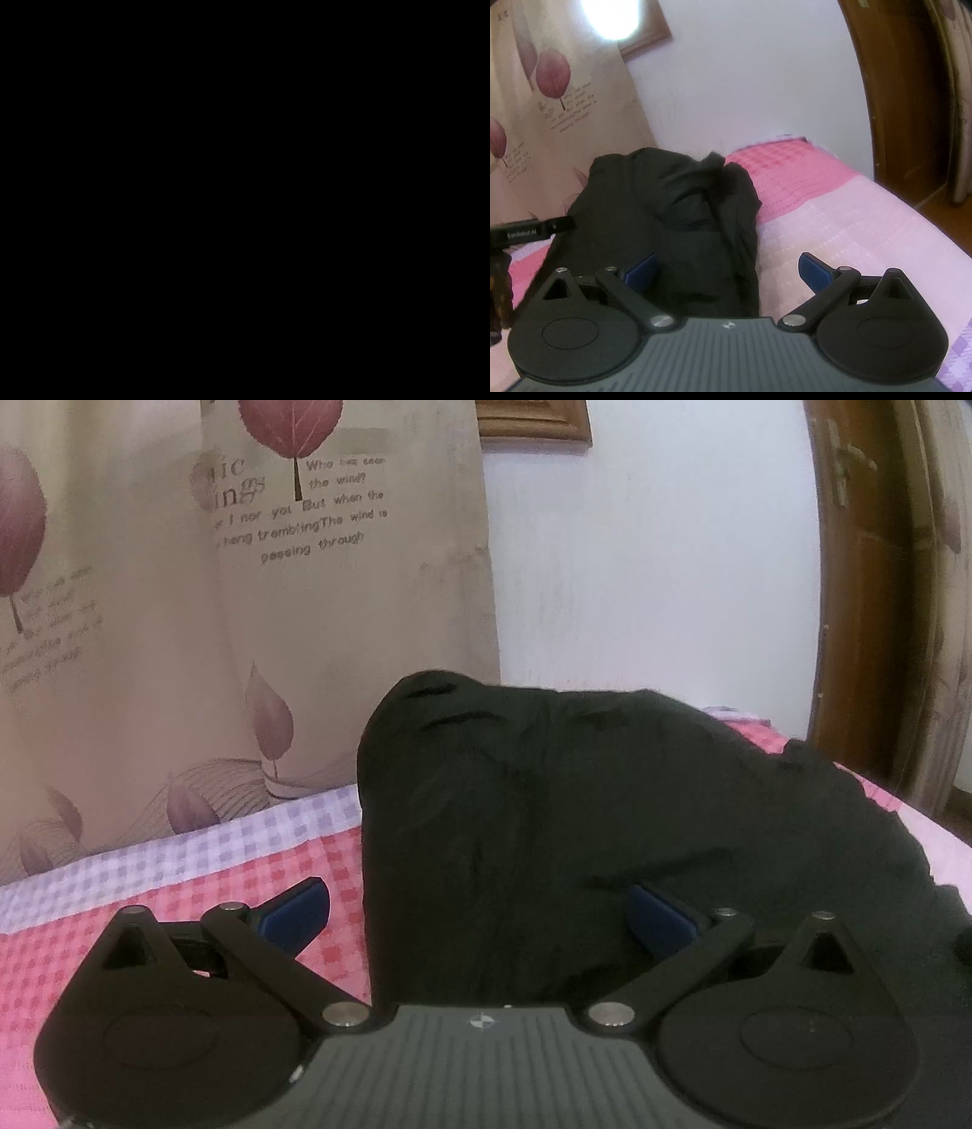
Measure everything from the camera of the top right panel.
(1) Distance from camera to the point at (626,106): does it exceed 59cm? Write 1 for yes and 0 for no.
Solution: 0
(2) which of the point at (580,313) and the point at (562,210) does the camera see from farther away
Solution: The point at (562,210)
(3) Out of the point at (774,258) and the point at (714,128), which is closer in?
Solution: The point at (774,258)
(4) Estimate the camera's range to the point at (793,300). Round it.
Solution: ~17cm
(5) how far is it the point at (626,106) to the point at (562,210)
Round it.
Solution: ~30cm
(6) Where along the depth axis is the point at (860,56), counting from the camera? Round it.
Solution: ~46cm
